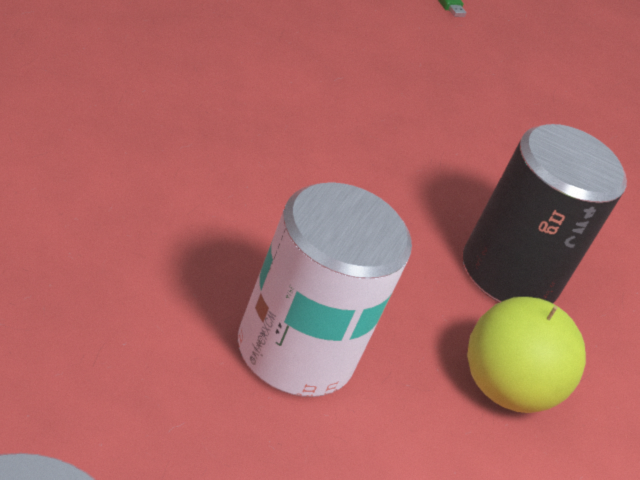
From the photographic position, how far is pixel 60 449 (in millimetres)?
631

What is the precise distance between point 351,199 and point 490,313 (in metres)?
0.124

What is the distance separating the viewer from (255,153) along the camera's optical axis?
859mm

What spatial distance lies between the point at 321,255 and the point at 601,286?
30.9 cm

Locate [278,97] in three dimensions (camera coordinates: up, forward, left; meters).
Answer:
(0.109, 0.917, 0.032)

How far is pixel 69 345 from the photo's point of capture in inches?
26.88

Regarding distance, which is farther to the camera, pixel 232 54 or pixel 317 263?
pixel 232 54

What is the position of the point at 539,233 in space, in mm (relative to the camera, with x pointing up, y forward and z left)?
(4, 772, -141)

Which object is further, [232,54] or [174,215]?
[232,54]

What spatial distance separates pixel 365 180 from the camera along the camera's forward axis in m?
0.874

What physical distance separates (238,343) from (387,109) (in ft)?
0.993

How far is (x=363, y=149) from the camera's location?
901 mm

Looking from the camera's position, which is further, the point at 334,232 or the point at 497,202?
the point at 497,202

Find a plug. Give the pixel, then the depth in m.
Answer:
(453, 7), 1.085 m

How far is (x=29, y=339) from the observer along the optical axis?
677 mm

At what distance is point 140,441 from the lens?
65.0 centimetres

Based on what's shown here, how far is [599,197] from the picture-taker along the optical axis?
753mm

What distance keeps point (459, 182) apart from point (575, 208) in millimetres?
163
